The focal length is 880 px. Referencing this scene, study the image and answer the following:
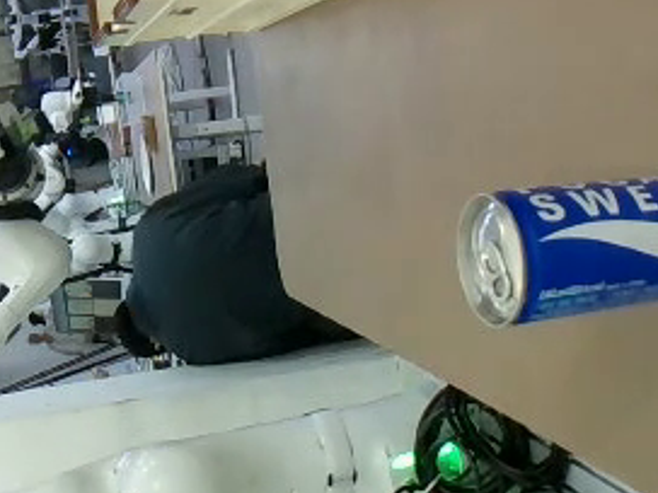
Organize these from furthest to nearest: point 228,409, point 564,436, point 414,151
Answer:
1. point 228,409
2. point 414,151
3. point 564,436

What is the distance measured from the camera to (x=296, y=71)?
96.3 cm

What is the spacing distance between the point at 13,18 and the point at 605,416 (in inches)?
266.26

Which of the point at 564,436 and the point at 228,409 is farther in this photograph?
the point at 228,409

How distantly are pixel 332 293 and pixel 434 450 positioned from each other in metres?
0.209

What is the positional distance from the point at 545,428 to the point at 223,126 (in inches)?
177.76

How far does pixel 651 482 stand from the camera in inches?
17.85

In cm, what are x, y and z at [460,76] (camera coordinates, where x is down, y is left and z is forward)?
(-12.3, -9.6, 61.4)

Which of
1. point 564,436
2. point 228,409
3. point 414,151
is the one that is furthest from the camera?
point 228,409

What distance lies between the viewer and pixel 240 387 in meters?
1.987

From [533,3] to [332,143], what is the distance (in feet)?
1.305

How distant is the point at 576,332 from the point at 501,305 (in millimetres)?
202

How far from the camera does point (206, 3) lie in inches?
29.12

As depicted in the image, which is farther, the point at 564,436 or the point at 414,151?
the point at 414,151

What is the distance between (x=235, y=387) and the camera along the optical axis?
1984 millimetres

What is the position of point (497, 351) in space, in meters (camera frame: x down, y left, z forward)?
(0.073, -0.122, 0.617)

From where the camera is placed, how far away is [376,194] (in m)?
0.802

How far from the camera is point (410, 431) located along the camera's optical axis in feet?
3.261

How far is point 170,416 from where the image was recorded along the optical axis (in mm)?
1914

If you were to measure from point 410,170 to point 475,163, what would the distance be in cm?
11.6

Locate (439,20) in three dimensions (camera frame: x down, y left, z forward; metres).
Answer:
(-0.168, -0.083, 0.627)

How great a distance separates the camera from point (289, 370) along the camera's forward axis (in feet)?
6.794
